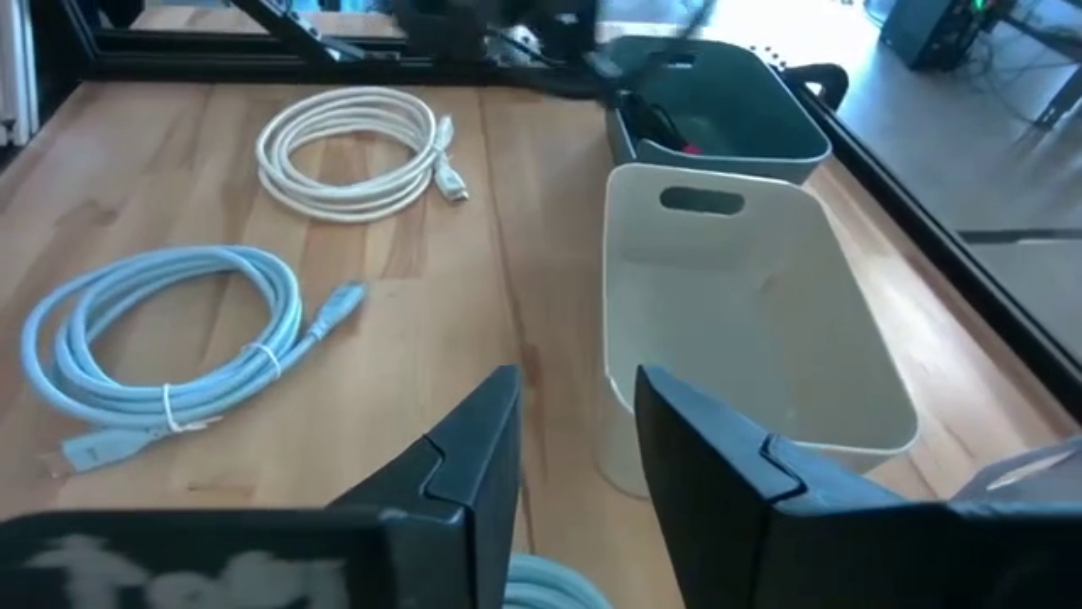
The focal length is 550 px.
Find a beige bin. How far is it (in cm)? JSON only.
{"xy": [743, 322], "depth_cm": 38.2}
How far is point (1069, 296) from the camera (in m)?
1.758
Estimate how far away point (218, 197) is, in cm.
42.3
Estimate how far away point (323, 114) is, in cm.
48.8
